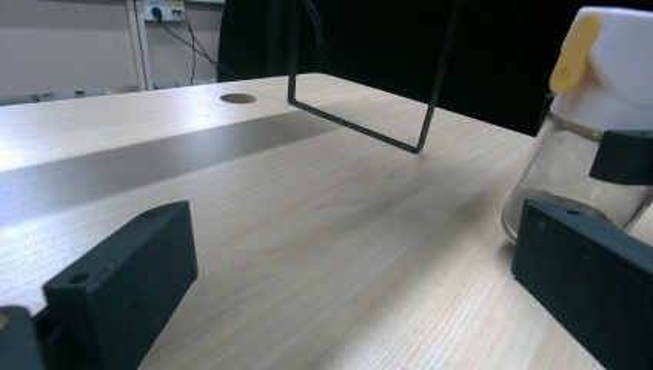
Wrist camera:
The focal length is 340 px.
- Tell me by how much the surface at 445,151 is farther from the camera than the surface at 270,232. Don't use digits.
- one hundred forty-one millimetres
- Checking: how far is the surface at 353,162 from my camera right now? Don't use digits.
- two hundred ninety-three millimetres
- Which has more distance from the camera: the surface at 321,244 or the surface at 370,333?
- the surface at 321,244
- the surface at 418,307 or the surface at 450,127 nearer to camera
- the surface at 418,307
